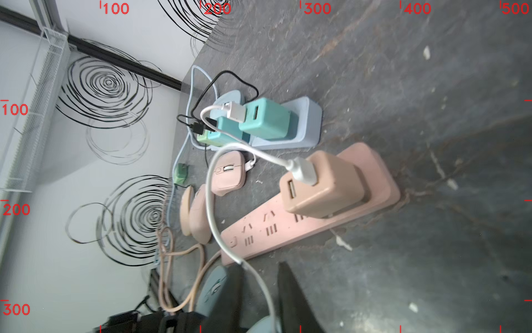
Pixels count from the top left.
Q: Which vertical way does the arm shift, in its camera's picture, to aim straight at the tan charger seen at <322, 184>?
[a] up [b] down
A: a
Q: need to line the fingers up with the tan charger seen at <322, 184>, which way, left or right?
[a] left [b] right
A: b
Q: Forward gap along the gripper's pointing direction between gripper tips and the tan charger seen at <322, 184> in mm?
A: 25 millimeters
